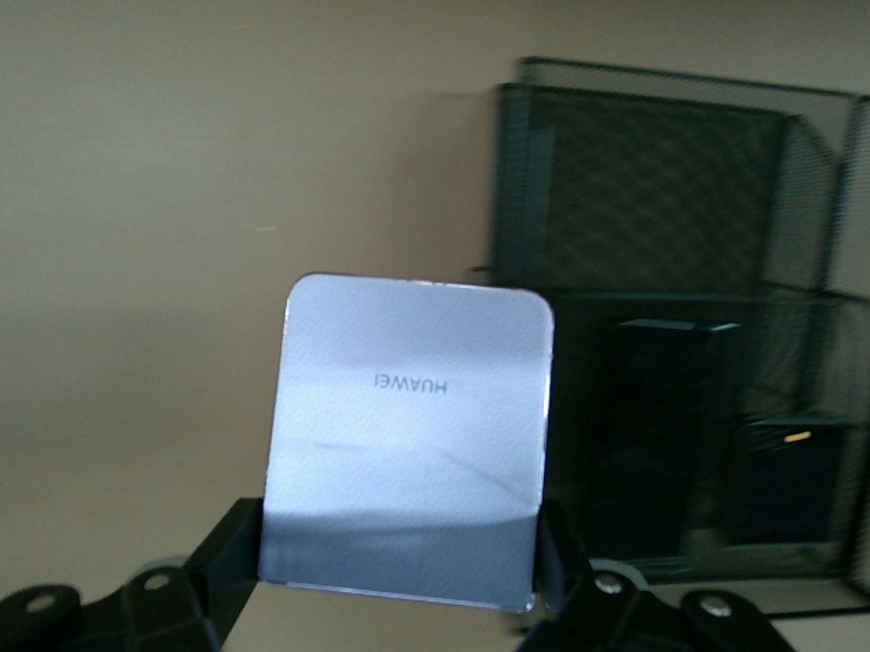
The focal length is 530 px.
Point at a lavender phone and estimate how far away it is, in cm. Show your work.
Position in the image: (409, 463)
Opposite edges: (393, 596), (425, 281)
Size in pixels = √((425 - 393)² + (596 - 281)²) = 317 px
Actual size ≈ 8.5 cm
Distance = focal length · actual size / size in pixels = 530 · 8.5 / 317 = 14.2 cm
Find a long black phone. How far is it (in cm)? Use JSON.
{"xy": [655, 435], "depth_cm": 30.8}
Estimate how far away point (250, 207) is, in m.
0.385
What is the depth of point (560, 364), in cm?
29.7
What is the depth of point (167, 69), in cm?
36.2
